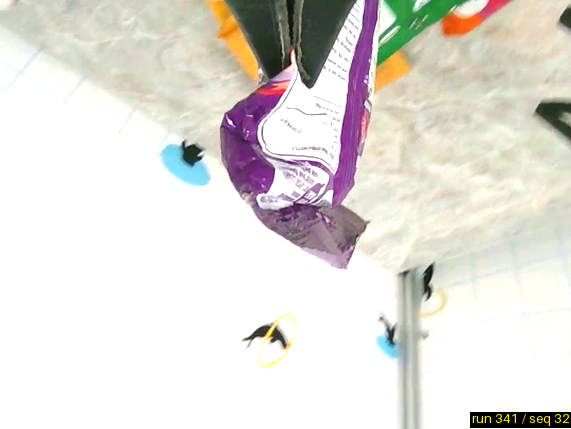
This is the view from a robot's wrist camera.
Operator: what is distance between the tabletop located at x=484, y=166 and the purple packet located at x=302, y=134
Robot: 0.60m.
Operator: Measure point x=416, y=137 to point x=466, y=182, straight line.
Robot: 0.13m.
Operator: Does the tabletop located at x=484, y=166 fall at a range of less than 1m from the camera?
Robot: Yep.
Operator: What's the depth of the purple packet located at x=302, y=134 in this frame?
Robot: 0.10m.
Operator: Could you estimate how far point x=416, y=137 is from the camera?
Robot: 0.59m.
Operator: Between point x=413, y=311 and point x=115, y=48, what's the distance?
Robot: 0.75m.
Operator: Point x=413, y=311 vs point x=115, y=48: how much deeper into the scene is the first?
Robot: 0.36m.
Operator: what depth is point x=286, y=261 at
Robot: 0.75m.
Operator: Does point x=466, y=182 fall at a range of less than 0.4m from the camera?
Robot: Nope.
